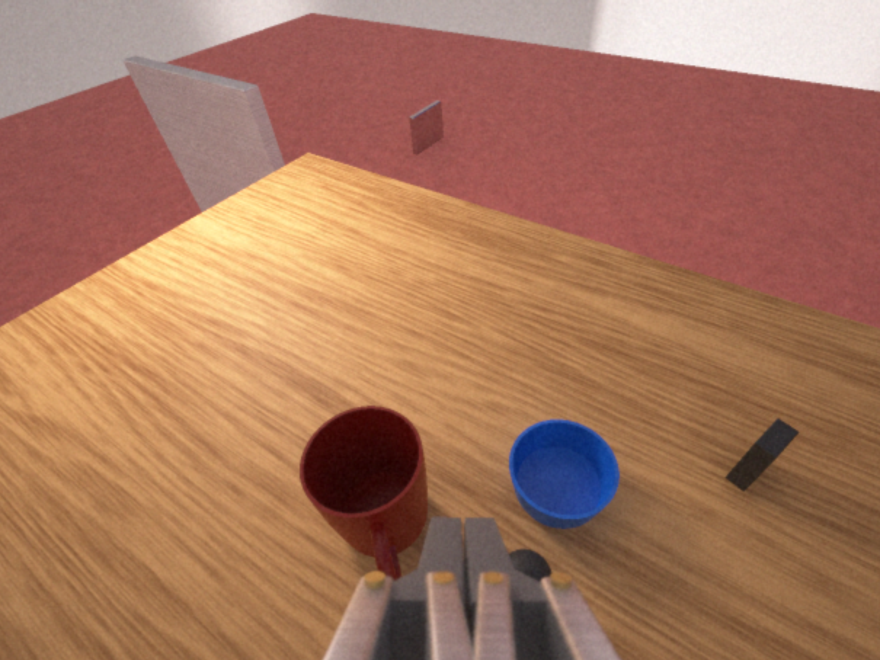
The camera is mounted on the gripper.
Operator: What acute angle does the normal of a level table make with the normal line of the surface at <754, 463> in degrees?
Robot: 90 deg
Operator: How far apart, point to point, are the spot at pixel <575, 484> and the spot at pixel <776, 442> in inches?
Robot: 6 in
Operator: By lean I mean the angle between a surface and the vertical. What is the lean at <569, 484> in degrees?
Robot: 90 deg
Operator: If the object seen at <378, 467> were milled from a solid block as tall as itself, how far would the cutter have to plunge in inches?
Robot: 4 in
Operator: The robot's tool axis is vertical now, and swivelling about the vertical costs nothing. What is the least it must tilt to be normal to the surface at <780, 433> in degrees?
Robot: 0 deg
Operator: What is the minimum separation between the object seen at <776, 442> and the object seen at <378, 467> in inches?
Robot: 10 in
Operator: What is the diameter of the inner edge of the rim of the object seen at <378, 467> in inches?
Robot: 3 in
